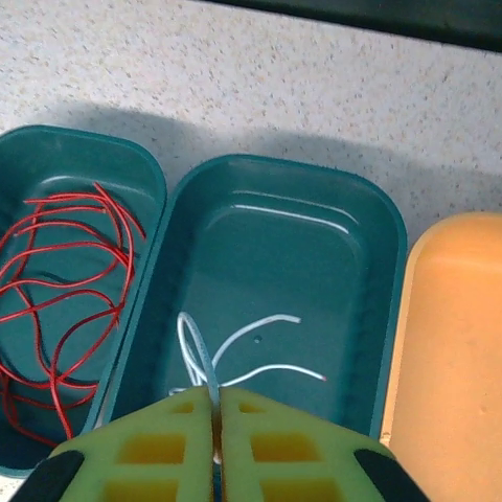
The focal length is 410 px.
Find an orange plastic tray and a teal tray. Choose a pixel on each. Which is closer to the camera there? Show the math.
Orange plastic tray: at (463, 428), depth ≈ 28.6 cm
Teal tray: at (264, 237), depth ≈ 34.0 cm
Compare the depths: 28.6 < 34.0
Closer: orange plastic tray
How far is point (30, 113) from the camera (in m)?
0.411
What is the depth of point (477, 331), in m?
0.302
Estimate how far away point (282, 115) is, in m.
0.375
